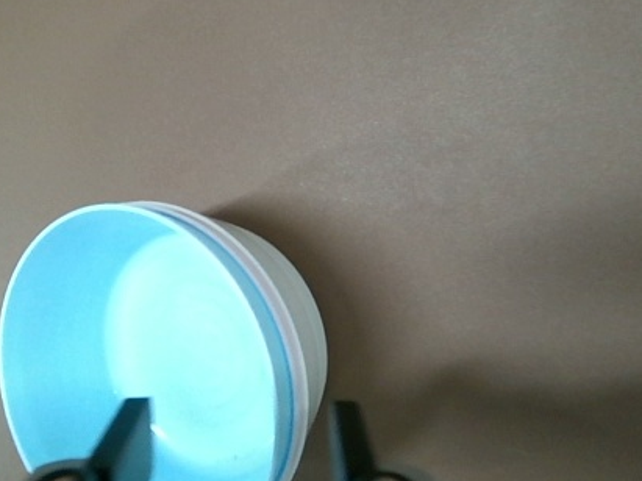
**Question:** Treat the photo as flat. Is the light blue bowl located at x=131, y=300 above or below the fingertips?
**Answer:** above

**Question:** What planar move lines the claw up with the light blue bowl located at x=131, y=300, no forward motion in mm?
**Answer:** 49 mm to the left, 15 mm up

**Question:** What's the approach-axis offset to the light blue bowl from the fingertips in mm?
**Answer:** 82 mm

